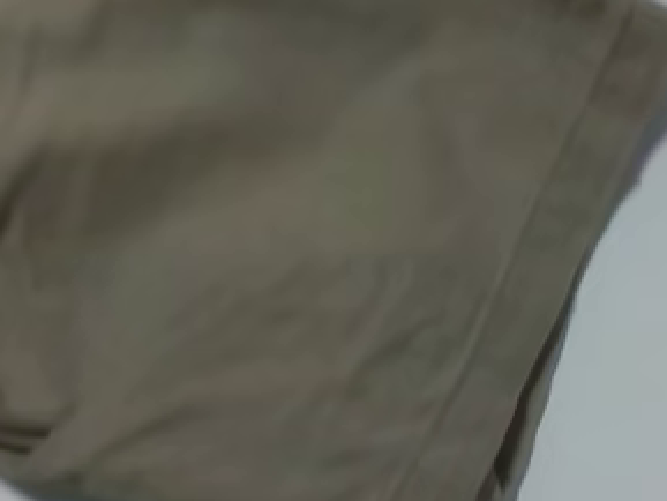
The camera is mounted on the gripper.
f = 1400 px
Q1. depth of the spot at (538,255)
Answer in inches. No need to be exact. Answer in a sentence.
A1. Measured from the camera, the spot at (538,255) is 19 inches away.

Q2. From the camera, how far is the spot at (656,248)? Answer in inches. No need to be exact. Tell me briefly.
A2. The spot at (656,248) is at a depth of 20 inches.

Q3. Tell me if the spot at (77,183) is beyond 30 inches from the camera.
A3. nope

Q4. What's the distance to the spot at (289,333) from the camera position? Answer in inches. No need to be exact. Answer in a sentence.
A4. The distance from the camera to the spot at (289,333) is 18 inches.

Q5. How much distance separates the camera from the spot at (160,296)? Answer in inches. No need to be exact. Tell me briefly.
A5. The camera depth at the spot at (160,296) is 18 inches.

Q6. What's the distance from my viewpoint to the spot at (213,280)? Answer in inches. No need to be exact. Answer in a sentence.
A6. The distance between the lens and the spot at (213,280) is 18 inches.

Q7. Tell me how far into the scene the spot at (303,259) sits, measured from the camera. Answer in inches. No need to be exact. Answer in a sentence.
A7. The spot at (303,259) appears at a camera distance of 19 inches.

